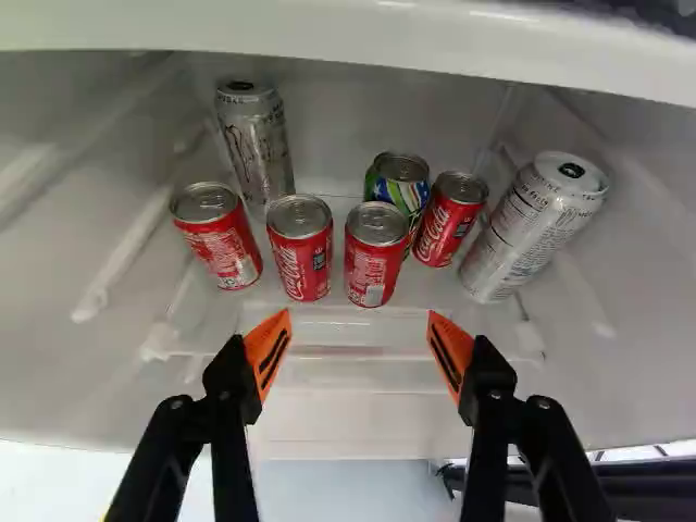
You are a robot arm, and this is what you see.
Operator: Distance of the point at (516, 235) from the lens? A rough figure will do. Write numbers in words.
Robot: twenty-two centimetres
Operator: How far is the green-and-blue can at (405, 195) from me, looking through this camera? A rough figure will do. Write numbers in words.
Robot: twenty-four centimetres
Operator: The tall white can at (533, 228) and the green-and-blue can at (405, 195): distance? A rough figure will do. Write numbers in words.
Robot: eleven centimetres
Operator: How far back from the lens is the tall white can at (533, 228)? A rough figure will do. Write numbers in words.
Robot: twenty-one centimetres
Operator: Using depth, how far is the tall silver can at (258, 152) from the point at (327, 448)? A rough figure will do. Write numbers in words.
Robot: fifty-three centimetres
